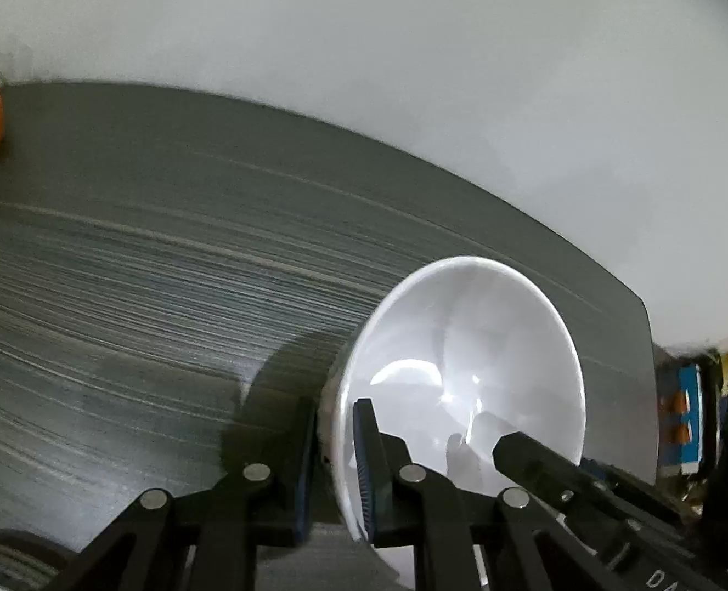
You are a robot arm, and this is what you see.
### Give me the range from the camera to the surface at 259,316.
A: 30 centimetres
B: 18 centimetres
C: 11 centimetres
D: 7 centimetres
B

### please estimate depth for the surface at 225,104
A: 33 centimetres
B: 23 centimetres
B

### Need to know if the surface at 300,225 is further from the camera than the surface at 110,364.
A: Yes
B: No
A

